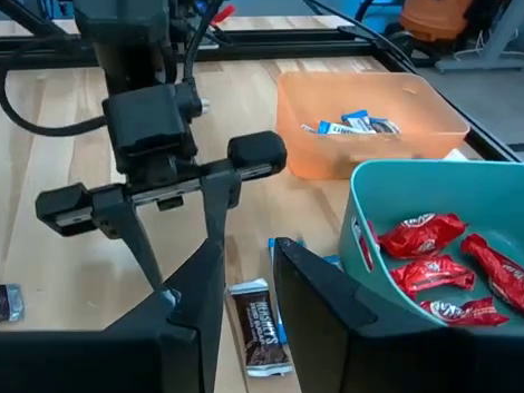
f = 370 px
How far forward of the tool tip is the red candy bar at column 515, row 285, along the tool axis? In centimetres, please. 15.4
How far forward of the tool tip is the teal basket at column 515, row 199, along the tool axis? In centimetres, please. 21.3
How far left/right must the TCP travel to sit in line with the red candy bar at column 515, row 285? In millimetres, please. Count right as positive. 228
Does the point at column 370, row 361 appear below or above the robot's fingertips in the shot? below
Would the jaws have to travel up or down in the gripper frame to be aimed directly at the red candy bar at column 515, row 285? down
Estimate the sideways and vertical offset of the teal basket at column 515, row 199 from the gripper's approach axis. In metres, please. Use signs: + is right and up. [0.258, -0.063]
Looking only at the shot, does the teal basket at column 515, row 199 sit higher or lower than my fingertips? higher
